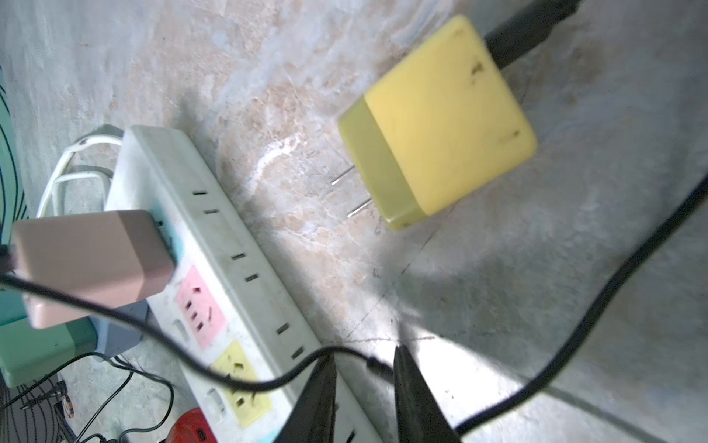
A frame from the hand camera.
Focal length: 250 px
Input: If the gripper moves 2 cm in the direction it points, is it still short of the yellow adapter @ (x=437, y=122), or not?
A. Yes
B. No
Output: B
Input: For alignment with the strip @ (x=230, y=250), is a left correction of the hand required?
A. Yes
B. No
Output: A
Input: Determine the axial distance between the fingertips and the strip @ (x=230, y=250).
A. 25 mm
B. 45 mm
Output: B
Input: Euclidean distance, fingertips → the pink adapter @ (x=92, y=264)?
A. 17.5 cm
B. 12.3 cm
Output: B
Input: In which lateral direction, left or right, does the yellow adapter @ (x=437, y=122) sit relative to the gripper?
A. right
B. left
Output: A
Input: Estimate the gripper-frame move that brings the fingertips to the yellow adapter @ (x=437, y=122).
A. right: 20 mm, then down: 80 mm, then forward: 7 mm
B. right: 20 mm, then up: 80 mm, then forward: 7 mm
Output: B
